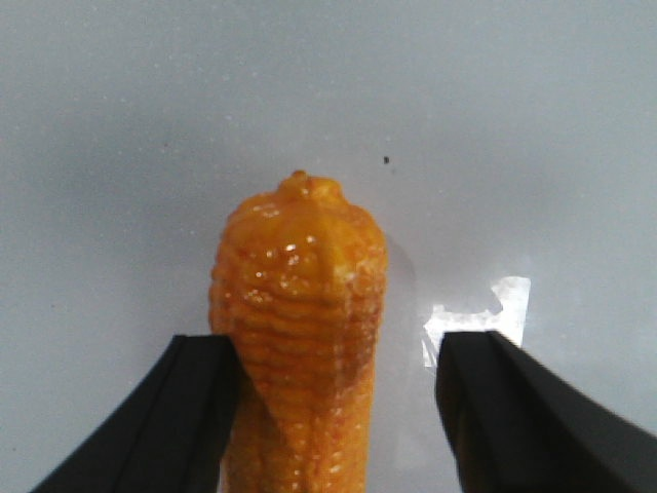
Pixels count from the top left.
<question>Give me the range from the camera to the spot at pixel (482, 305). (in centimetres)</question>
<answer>15.5 centimetres</answer>
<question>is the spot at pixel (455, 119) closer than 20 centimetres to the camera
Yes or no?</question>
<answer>yes</answer>
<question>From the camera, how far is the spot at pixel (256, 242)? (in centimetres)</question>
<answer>11.3 centimetres</answer>
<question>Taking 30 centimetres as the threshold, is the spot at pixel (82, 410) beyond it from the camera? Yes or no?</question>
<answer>no</answer>
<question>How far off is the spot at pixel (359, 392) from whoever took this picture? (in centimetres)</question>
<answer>12.0 centimetres</answer>
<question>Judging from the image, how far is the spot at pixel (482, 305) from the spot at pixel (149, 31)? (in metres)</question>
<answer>0.127 metres</answer>
